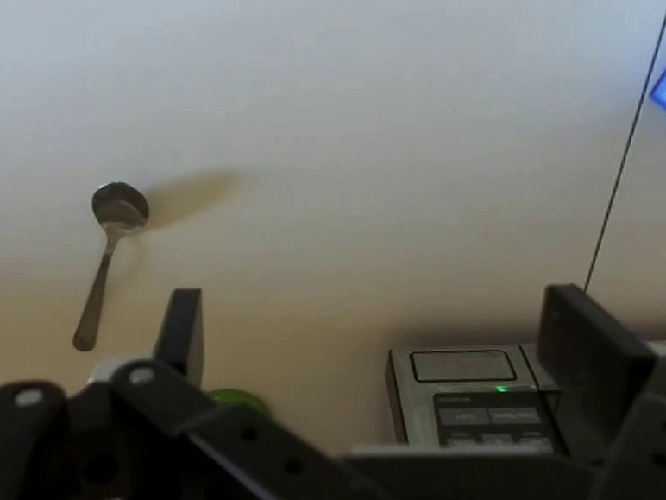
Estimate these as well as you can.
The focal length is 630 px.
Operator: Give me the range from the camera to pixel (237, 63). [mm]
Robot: 357
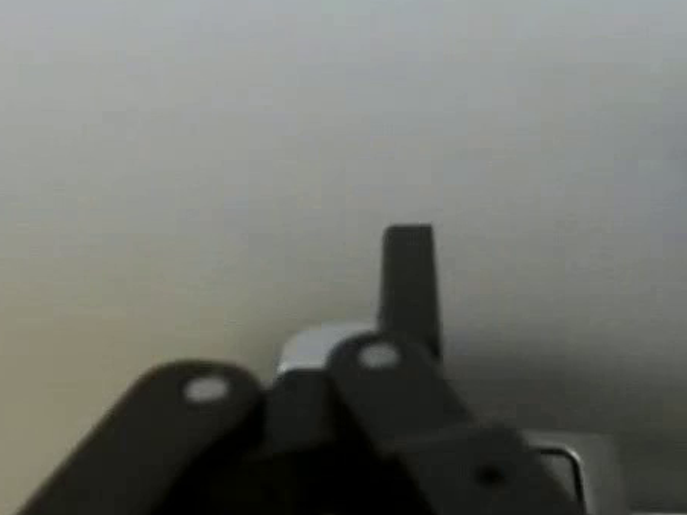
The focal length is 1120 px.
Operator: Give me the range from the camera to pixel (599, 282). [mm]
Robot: 255
